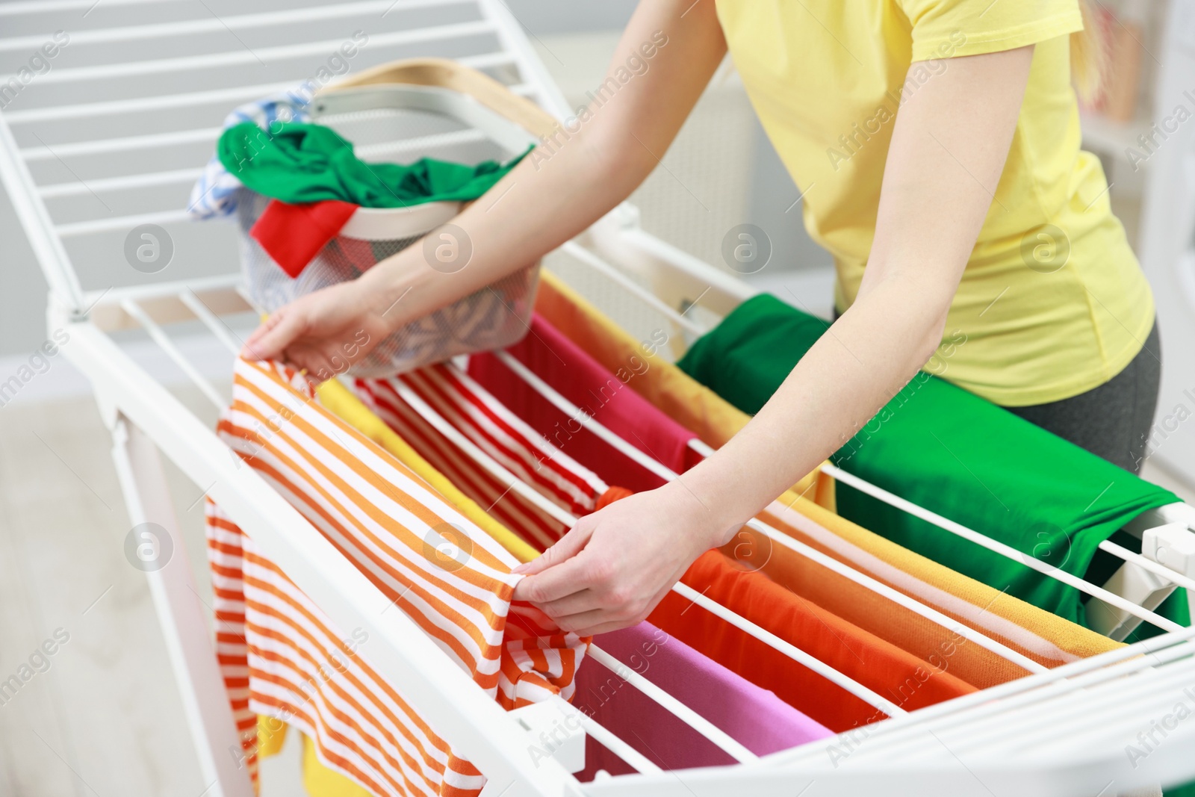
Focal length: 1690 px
(1) Let me check the distance from the laundry basket located at (402, 227) to the green garment in basket located at (340, 169).
Solution: 0.3 ft
(2) How far are the spot at pixel (355, 238) and the spot at pixel (1001, 326) from each other?
Solution: 2.2 ft
(3) Is the laundry basket located at (402, 227) out past 10 ft from the camera? Write 1 for yes and 0 for no.
Solution: 0
(4) Pick the nearer of the spot at pixel (959, 92) and the green garment in basket located at (340, 169).
Solution: The spot at pixel (959, 92)
(5) How far does the spot at pixel (889, 453) lie from the point of view of this shot?
Solution: 5.3 ft
(6) How far does the camera sit from the spot at pixel (355, 238)?
Solution: 5.8 ft
(7) Depth to the spot at pixel (1001, 326), please.
Solution: 5.6 ft
